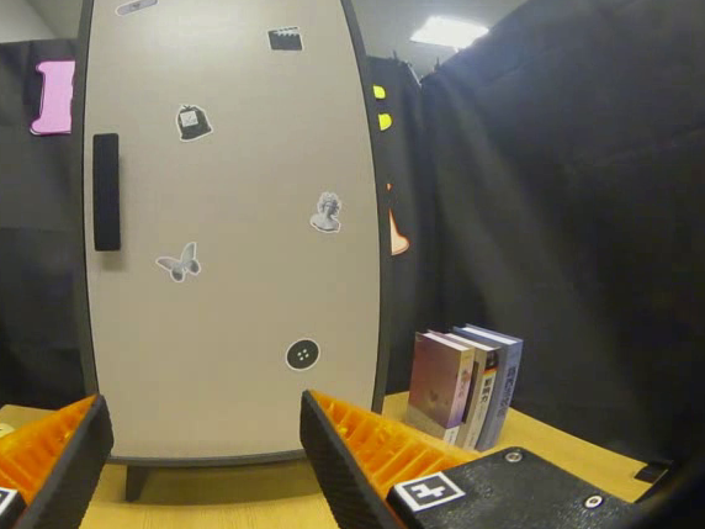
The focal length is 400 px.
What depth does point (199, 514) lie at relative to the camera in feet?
1.642

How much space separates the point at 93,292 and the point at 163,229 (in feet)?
0.378

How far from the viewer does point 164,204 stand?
0.396 metres

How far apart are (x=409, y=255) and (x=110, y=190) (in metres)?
1.342

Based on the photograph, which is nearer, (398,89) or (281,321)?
(281,321)

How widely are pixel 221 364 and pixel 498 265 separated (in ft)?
3.367

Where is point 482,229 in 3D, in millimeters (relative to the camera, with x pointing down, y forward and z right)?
(-119, 1319, 448)

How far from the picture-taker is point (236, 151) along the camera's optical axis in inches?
16.56

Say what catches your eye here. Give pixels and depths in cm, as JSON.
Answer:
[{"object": "black vertical handle", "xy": [106, 191], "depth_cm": 35.4}, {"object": "tall beige cabinet", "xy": [229, 201], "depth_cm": 42.3}]

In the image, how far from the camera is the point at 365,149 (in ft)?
1.573

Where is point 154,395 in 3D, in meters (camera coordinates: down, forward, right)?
(0.183, 0.410, -0.217)

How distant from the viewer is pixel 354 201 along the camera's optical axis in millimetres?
480

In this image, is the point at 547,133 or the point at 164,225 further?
the point at 547,133

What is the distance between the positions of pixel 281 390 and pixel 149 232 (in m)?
0.267

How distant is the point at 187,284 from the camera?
0.414 metres

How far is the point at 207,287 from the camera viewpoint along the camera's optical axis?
1.388ft

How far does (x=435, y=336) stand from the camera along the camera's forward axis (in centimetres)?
77.8

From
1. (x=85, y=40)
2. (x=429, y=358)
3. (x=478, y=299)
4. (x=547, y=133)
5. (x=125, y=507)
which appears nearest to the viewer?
(x=85, y=40)
